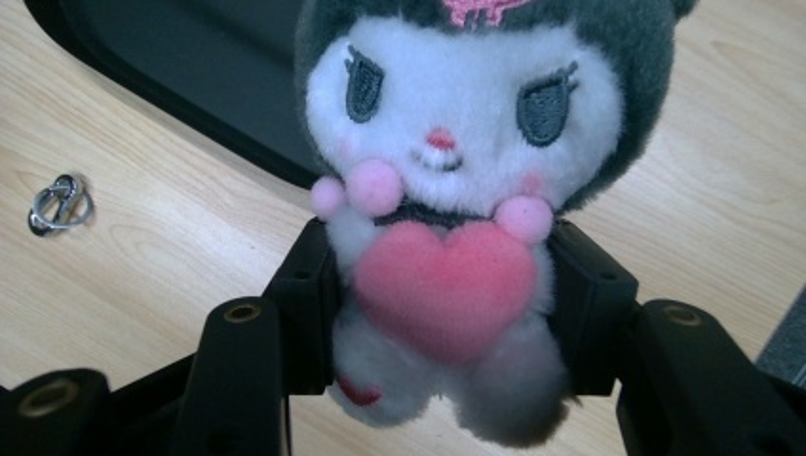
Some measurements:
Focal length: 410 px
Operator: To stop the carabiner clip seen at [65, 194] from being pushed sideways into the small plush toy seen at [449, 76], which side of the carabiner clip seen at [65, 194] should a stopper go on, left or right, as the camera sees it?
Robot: Right
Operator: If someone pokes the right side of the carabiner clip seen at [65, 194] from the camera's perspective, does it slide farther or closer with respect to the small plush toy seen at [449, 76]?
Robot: Farther
